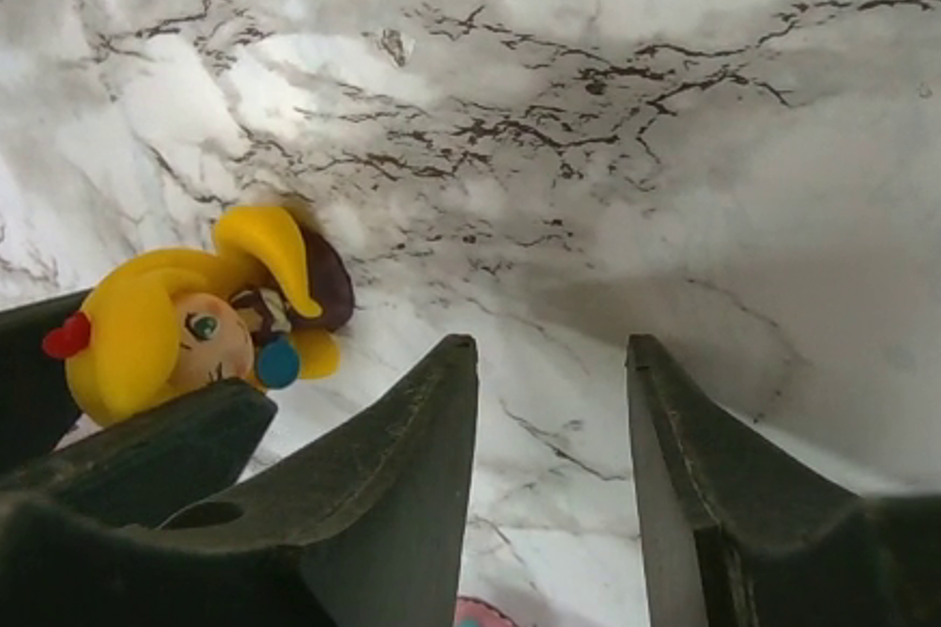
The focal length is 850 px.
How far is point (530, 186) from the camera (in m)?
0.150
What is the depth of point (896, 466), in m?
0.135
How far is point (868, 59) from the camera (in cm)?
11.0
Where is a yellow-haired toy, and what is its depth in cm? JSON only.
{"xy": [181, 317], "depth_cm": 15.6}
